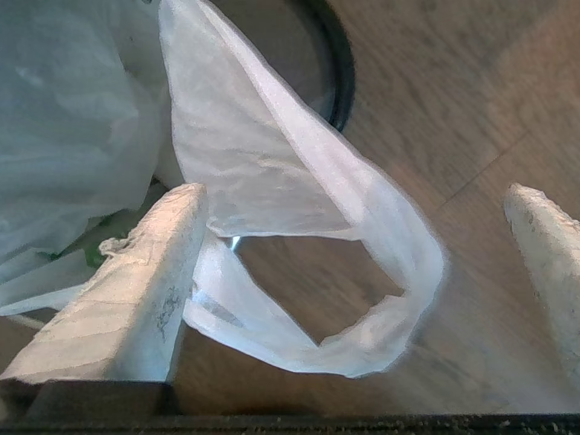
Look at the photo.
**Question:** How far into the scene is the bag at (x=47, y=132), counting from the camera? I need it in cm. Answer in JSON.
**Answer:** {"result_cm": 26}

